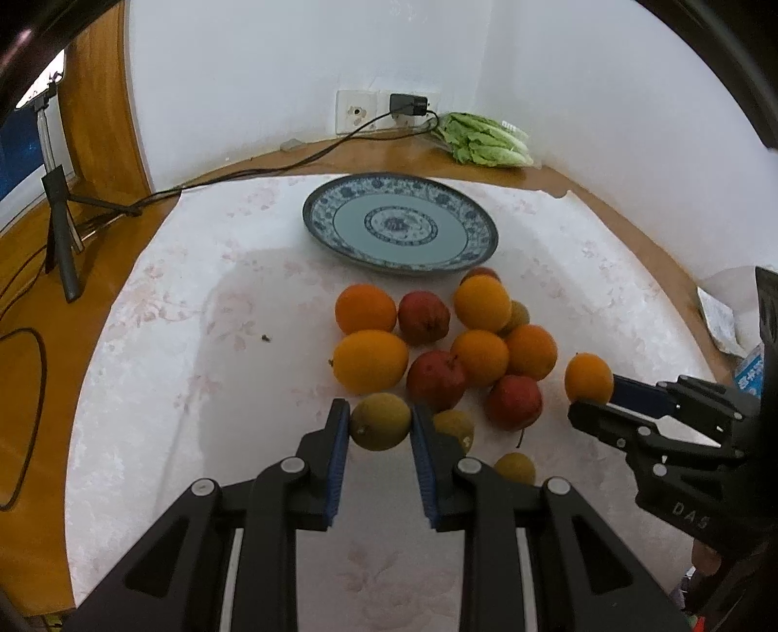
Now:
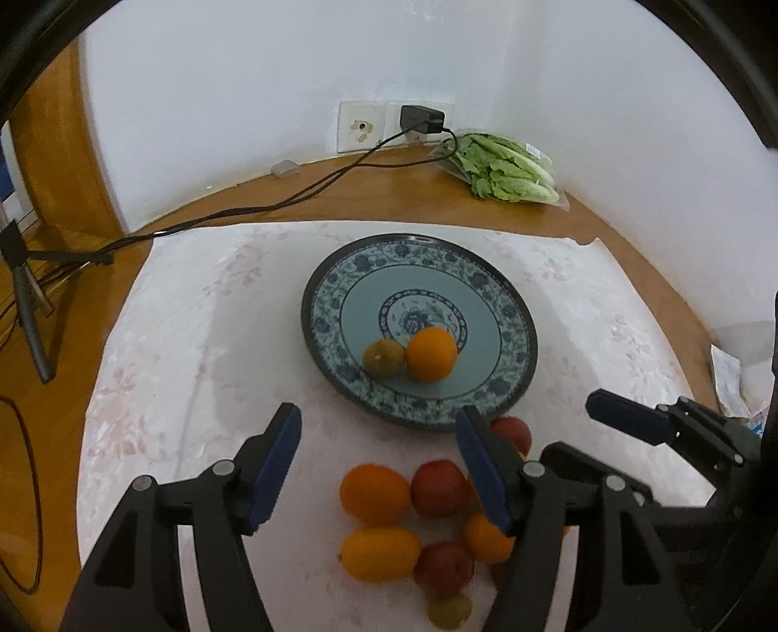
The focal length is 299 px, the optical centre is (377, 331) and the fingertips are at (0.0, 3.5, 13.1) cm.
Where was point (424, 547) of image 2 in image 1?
[414, 363]
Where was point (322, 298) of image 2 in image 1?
[318, 211]
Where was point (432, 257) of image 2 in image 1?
[402, 187]
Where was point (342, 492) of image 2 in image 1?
[337, 310]
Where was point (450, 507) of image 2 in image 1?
[435, 332]
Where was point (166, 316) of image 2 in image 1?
[194, 230]
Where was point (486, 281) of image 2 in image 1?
[449, 199]
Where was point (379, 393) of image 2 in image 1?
[367, 259]
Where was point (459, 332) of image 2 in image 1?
[430, 228]
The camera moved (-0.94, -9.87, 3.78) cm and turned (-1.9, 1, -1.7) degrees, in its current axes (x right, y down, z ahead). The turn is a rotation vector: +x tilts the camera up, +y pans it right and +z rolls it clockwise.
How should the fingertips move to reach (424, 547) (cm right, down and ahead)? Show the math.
Same point in image 1: (414, 363)
Lens distortion: too large to triangulate
Depth by eye: about 12.2 cm
Right of the camera: about 2.4 cm
Down from the camera: about 11.0 cm
From the fingertips = (right, down, depth) - fingertips = (2.4, 11.0, 12.2) - (0.0, 3.5, 13.1) = (2.4, 7.5, -0.9) cm
If I closed now, would that point be between the fingertips? no
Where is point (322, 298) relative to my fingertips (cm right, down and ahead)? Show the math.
Same point in image 1: (318, 211)
Lens distortion: too large to triangulate
Depth by eye: about 21.1 cm
Right of the camera = (x - centre x) * depth / focal length = (322 - 377) * 21.1 / 299 = -3.9 cm
Down from the camera = (y - centre y) * depth / focal length = (298 - 331) * 21.1 / 299 = -2.3 cm
From the fingertips = (right, down, depth) - fingertips = (-3.9, -2.3, 21.1) - (0.0, 3.5, 13.1) = (-3.9, -5.8, 8.0) cm
If I closed now, would that point be between the fingertips? no
